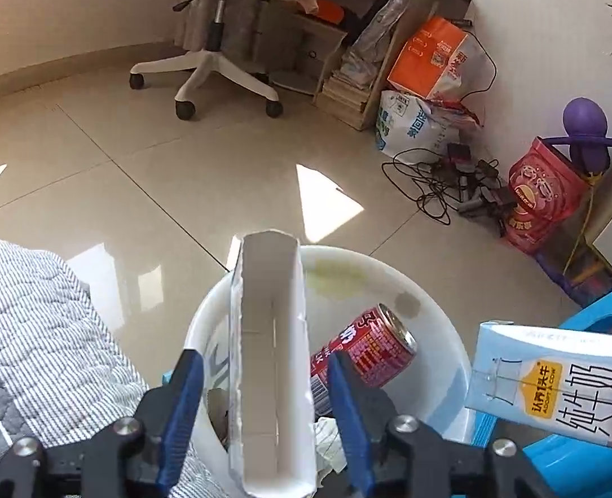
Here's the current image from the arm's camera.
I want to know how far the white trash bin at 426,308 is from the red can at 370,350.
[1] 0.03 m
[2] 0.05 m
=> [2]
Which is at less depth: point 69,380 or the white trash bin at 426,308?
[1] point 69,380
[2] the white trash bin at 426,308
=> [1]
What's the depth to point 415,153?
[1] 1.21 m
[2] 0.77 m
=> [1]
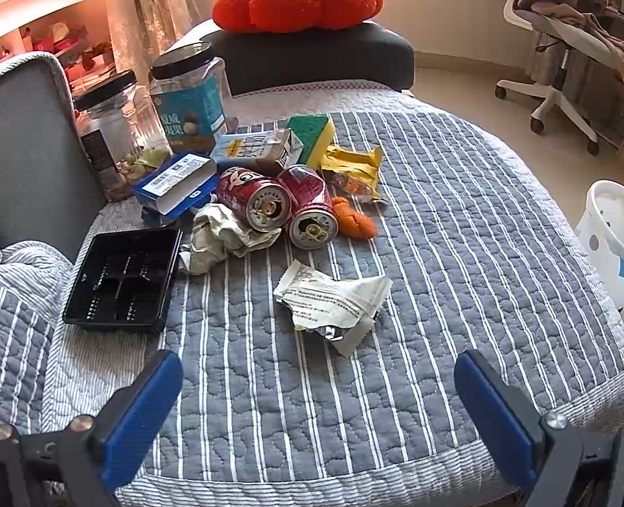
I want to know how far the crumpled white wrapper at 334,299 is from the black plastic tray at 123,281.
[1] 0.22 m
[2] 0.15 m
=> [1]
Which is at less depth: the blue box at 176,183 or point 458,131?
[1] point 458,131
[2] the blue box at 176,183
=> [2]
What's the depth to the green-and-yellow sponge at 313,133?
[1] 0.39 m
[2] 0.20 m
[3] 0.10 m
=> [1]
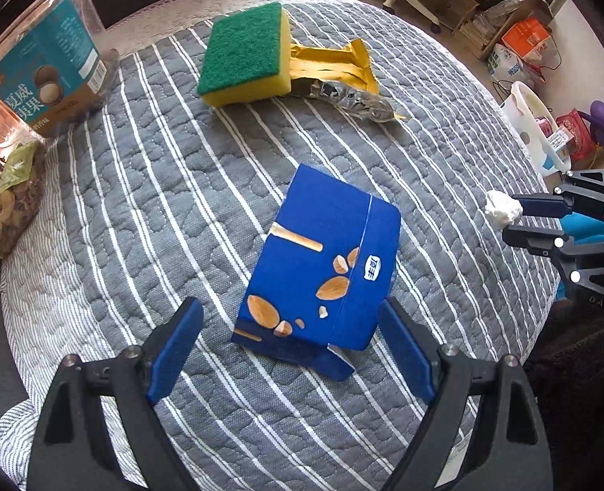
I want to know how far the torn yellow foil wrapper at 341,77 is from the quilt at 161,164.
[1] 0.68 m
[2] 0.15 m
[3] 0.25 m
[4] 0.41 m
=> [2]
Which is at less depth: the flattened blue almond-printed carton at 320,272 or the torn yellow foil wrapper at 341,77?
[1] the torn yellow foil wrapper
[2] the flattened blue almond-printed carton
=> [2]
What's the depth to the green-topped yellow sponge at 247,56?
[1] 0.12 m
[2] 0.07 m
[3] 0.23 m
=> [1]
